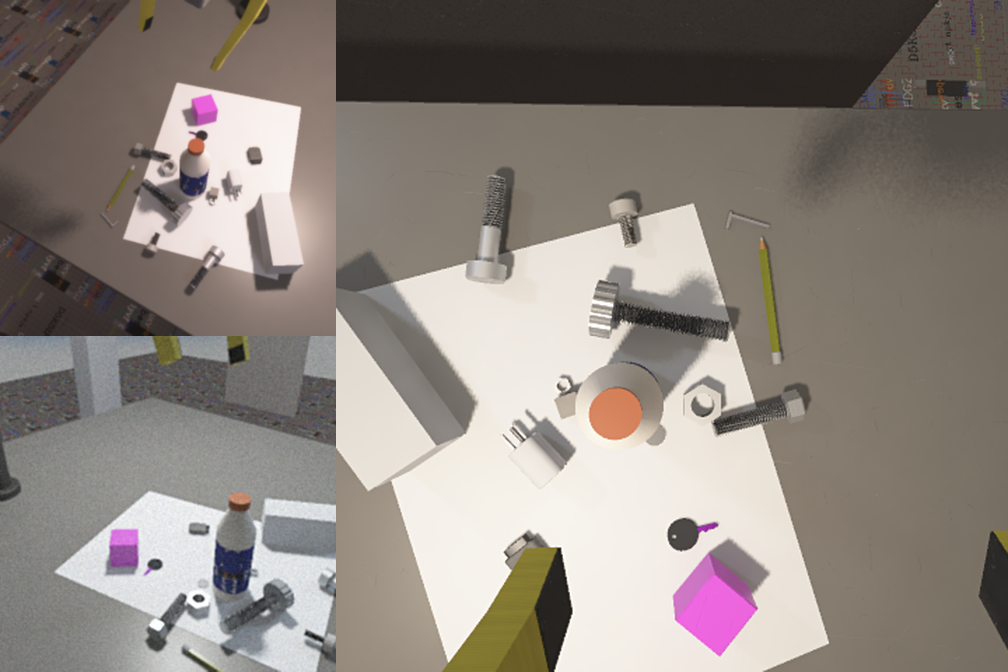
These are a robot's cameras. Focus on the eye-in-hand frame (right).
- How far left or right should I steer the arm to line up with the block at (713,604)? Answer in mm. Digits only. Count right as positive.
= -24
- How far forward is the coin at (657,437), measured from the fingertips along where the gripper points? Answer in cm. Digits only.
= 30.6
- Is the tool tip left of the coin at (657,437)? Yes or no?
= no
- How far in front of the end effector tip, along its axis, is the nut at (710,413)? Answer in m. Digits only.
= 0.308
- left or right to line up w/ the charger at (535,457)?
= left
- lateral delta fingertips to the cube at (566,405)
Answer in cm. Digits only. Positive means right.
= -14.6
